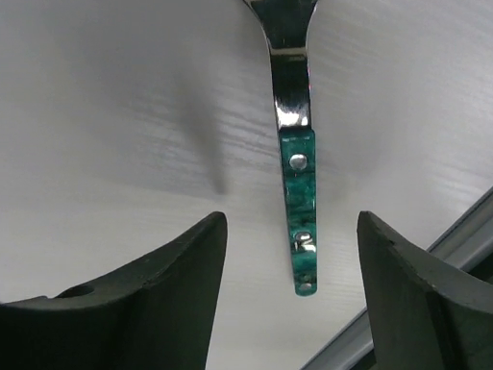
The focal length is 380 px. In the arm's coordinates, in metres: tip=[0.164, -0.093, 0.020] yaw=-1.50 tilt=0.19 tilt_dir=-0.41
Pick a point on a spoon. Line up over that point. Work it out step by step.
Spoon: pixel (301, 212)
Where the gripper would land: (291, 216)
Offset right in the picture ≈ 0.004 m
Offset up in the picture ≈ 0.001 m
Picture right, in the arm's axes = (cos(yaw), sin(yaw)) = (cos(-1.50), sin(-1.50)) = (0.071, -0.997)
Picture up, in the arm's axes = (-sin(yaw), cos(yaw)) = (0.997, 0.071)
Move = offset right × picture right + offset up × picture up = 0.004 × (0.071, -0.997) + 0.001 × (0.997, 0.071) = (0.001, -0.004) m
Goal = tip + move = (0.164, -0.093) + (0.001, -0.004) = (0.165, -0.097) m
Distance to move = √(0.001² + (-0.004)²) = 0.004 m
Lined up already (within 0.02 m)? 0.004 < 0.02, so yes
